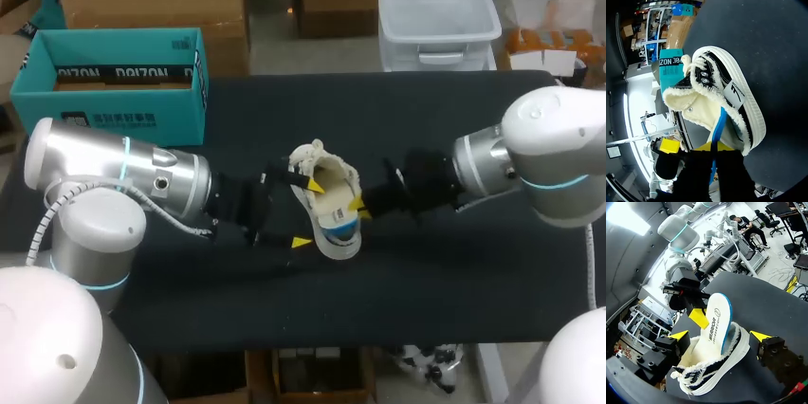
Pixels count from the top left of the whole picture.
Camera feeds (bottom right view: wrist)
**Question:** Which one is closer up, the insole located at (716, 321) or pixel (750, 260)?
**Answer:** insole located at (716, 321)

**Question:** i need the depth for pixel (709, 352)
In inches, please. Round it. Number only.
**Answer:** 6

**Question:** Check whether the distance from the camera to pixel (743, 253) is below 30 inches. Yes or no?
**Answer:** no

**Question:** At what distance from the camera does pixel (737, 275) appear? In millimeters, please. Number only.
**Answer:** 396

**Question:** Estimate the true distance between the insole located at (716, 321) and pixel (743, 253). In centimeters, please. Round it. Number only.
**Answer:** 183

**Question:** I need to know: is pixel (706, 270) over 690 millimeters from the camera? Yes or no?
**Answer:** yes

